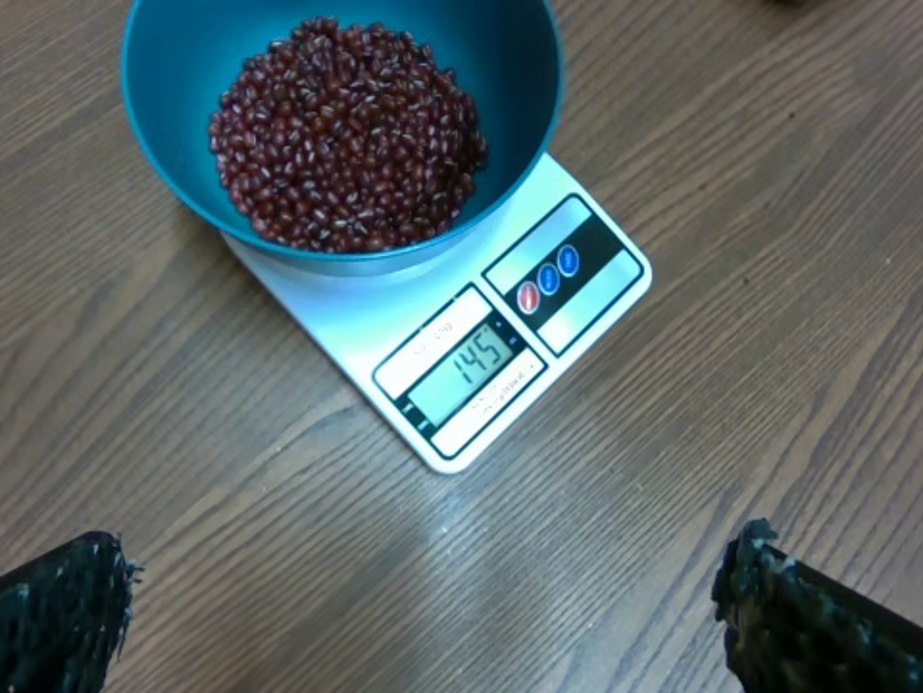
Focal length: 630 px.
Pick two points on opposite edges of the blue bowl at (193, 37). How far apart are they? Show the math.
Real size ≈ 15.1 cm
Opposite edges: (135, 132), (552, 132)
Apparent size = 552 - 135 = 417 px
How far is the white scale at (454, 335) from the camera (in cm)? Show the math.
Real size ≈ 15.0 cm
Opposite edges: (337, 362), (555, 162)
Apparent size = sqrt((555 - 337)^2 + (362 - 162)^2) = 296 px
Depth = focal length * real size / apparent size = 630 * 15.0 / 296 = 31.9 cm
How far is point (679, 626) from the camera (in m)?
0.291
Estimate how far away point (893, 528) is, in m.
0.309
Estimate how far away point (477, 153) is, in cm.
29.2
